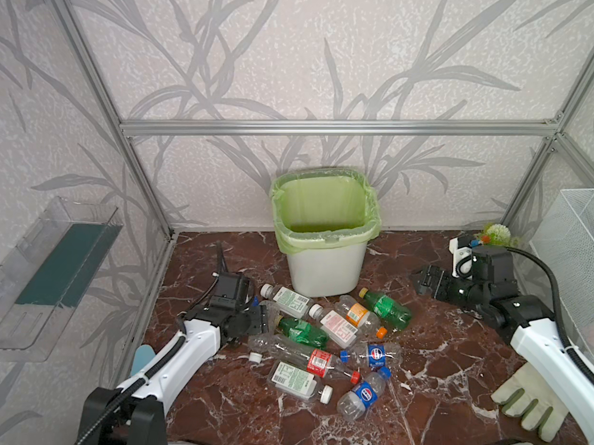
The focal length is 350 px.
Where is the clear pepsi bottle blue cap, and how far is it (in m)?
(363, 396), 0.819 m
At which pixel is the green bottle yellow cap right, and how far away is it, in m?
(396, 315), 0.965 m
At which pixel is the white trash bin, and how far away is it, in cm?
(321, 273), 101.1 cm
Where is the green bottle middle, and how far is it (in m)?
(302, 331), 0.942 m
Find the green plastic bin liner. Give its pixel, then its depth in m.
(311, 208), 1.053 m
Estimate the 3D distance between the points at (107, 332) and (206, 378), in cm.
30.0
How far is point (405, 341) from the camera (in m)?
0.969
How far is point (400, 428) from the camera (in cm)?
82.7
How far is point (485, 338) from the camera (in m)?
0.977
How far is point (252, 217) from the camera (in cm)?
125.6
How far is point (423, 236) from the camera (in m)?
1.227
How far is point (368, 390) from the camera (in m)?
0.829
